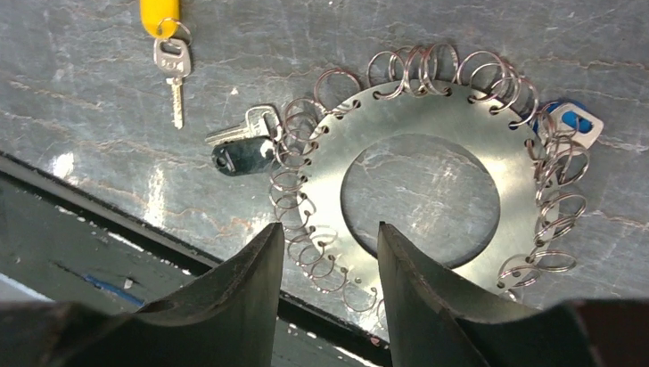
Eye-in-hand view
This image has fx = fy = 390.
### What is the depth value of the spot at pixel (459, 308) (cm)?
7.1

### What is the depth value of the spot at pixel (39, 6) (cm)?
23.5

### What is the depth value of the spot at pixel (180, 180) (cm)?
25.9

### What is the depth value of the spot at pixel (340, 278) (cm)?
25.2

